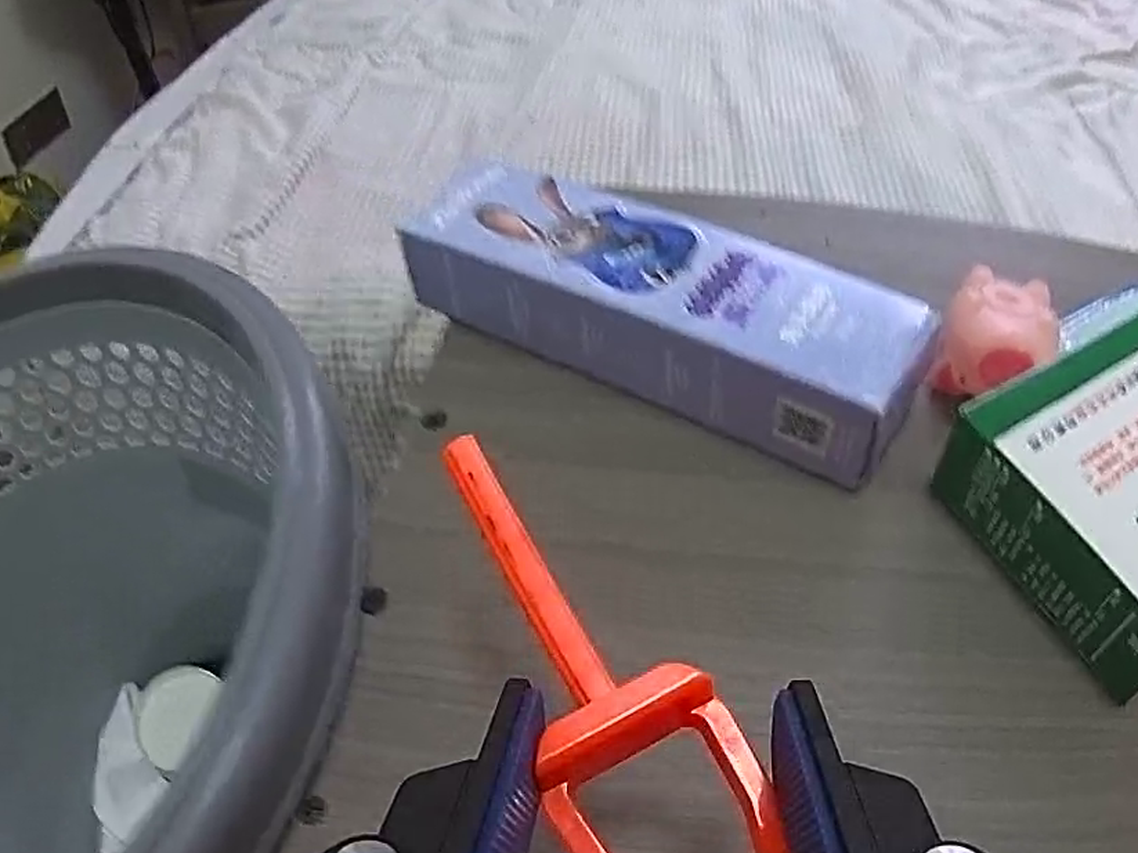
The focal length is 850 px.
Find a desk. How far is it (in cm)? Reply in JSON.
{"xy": [798, 617], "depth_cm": 19.6}
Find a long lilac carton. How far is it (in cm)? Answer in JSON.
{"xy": [660, 326], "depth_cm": 21.1}
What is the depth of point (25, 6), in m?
1.008
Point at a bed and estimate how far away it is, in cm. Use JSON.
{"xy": [798, 8], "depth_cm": 63.2}
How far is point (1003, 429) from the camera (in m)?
0.190
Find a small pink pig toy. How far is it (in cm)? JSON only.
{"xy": [999, 326], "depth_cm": 21.2}
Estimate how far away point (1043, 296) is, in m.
0.226
